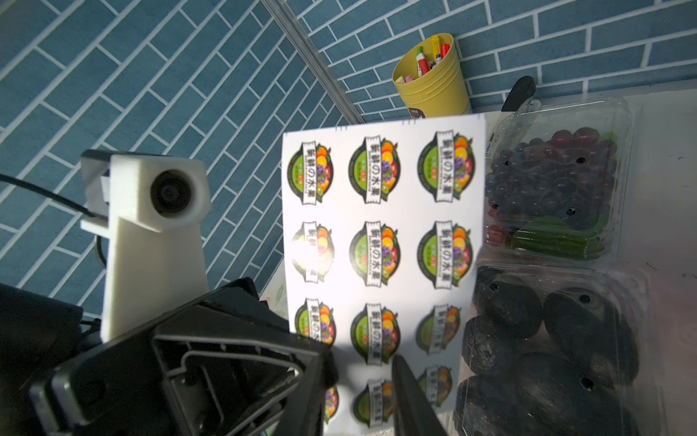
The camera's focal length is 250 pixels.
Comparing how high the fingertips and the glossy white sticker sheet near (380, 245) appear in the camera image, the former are lower.
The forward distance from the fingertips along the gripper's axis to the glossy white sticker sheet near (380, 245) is 0.013 meters.
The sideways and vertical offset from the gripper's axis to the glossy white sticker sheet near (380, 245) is 0.010 meters right and 0.043 meters up.
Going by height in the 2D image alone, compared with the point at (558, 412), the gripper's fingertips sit higher.
